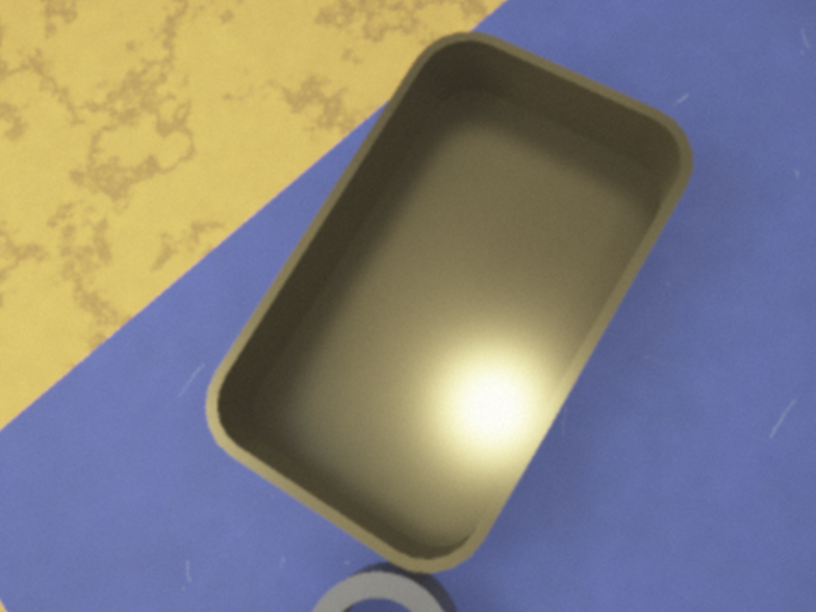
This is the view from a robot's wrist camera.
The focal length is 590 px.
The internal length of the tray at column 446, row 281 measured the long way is 36 centimetres.
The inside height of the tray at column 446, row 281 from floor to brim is 6 centimetres.
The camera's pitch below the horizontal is 71 degrees.
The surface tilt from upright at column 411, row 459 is 90 degrees.
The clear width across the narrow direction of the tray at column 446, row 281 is 21 centimetres.
